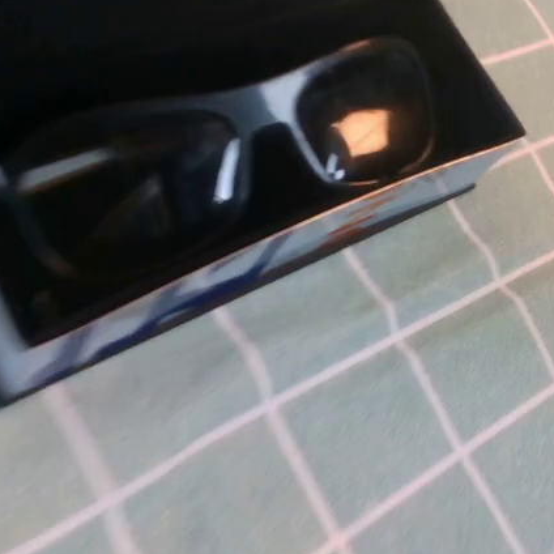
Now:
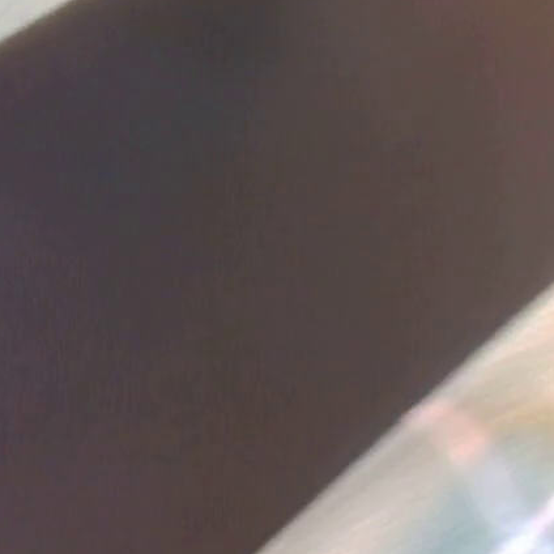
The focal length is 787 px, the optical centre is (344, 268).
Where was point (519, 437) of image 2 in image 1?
[313, 333]
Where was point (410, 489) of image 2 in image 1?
[243, 345]
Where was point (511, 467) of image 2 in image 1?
[305, 348]
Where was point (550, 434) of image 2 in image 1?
[331, 337]
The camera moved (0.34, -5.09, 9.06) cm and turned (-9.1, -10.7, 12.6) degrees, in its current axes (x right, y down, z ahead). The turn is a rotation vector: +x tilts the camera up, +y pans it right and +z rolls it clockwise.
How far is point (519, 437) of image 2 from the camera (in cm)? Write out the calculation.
Same point in image 1: (313, 333)
Lens distortion: small
Without the rotation = (313, 333) rotated by (9.1, 10.7, -12.6) degrees = (461, 197)
Disparity in y = 197 - 437 = -240 px
Pixels from centre = 197 - 268 = -71 px
Depth = (focal length · move down - pixels from centre · move ahead) / disparity = (787 · (-5.09) - (-71) · 9.06) / (-240) = (-4005.83 - (-643.26)) / (-240) = -3362.57 / (-240) = 14.0 cm
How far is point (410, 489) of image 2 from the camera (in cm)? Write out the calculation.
Same point in image 1: (243, 345)
Lens distortion: small
Without the rotation = (243, 345) rotated by (9.1, 10.7, -12.6) degrees = (395, 224)
Disparity in y = 224 - 489 = -265 px
Pixels from centre = 224 - 268 = -44 px
Depth = (focal length · move down - pixels from centre · move ahead) / disparity = (787 · (-5.09) - (-44) · 9.06) / (-265) = (-4005.83 - (-398.64)) / (-265) = -3607.19 / (-265) = 13.6 cm
